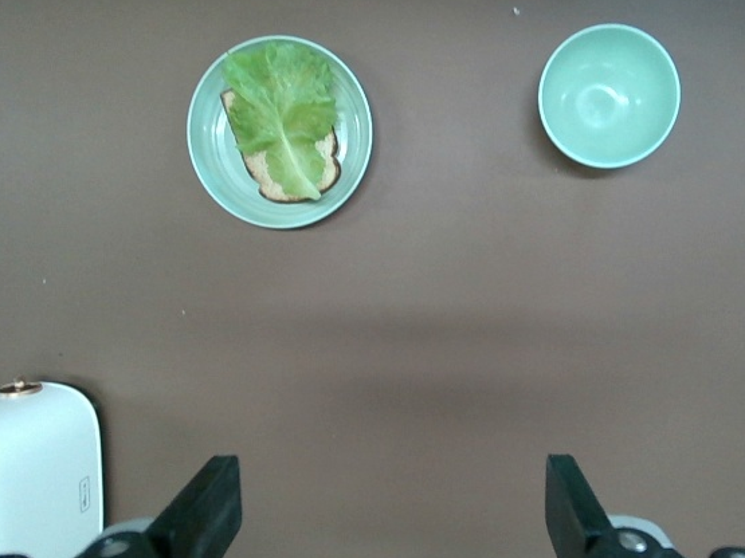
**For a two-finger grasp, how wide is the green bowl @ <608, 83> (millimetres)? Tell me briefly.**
The span of the green bowl @ <608, 83> from edge to edge is 134 millimetres.

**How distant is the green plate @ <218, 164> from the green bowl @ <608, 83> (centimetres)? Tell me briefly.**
The straight-line distance between the green bowl @ <608, 83> and the green plate @ <218, 164> is 42.1 centimetres.

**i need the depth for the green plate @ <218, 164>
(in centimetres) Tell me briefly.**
Measured from the camera, the green plate @ <218, 164> is 56.4 centimetres away.

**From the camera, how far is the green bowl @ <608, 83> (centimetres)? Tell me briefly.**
The green bowl @ <608, 83> sits 52.9 centimetres from the camera.

